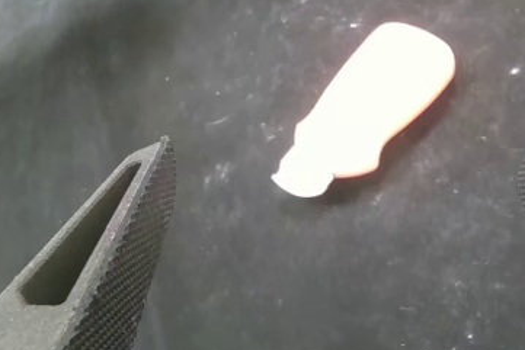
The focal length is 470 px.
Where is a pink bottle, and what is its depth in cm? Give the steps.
Location: (381, 98)
Endpoints: (292, 193), (431, 33)
Size in pixels = sqrt((431 - 292)^2 + (193 - 33)^2) = 212 px
Actual size: about 11.9 cm
Distance = focal length * actual size / size in pixels = 470 * 11.9 / 212 = 26.4 cm
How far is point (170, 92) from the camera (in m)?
0.36
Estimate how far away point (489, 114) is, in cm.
25.5
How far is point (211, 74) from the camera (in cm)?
35.5
